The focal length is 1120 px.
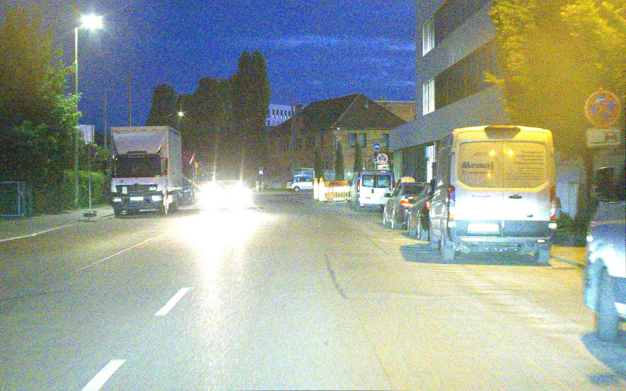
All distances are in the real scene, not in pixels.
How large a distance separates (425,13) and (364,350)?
59.6 meters

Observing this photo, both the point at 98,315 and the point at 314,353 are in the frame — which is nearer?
the point at 314,353

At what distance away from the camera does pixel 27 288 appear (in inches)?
611

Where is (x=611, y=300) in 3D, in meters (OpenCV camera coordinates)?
(2.75, 0.99, 10.25)

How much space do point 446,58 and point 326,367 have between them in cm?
5167

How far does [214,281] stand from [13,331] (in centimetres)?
534

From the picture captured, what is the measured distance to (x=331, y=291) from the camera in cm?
1487

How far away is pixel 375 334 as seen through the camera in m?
10.9

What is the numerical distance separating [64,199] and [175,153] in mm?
5595

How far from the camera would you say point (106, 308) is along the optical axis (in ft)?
42.3

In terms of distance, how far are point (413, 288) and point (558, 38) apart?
1384 cm

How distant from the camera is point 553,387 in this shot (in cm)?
817

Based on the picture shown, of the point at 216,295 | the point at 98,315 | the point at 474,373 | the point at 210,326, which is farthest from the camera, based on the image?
the point at 216,295

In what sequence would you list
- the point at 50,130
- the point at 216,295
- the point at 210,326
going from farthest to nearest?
1. the point at 50,130
2. the point at 216,295
3. the point at 210,326

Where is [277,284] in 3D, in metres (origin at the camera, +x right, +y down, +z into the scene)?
(-0.48, 1.30, 15.84)

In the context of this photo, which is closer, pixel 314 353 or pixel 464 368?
pixel 464 368

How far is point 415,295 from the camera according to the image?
14634mm

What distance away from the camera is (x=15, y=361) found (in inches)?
364

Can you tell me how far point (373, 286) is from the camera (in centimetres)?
1567

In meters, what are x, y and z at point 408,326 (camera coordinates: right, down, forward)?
(1.01, 1.38, 11.54)

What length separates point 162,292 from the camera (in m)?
14.6

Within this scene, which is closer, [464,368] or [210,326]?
[464,368]

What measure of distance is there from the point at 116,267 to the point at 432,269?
5.33 m
